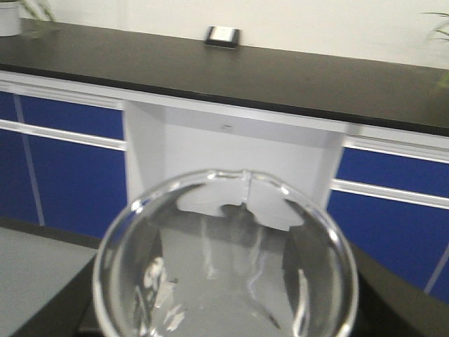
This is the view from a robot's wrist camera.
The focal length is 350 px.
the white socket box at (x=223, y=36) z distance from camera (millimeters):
1568
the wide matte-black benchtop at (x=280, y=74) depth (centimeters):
122.6
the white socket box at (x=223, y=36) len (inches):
6.0
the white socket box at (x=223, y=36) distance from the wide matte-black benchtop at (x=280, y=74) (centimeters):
47.1
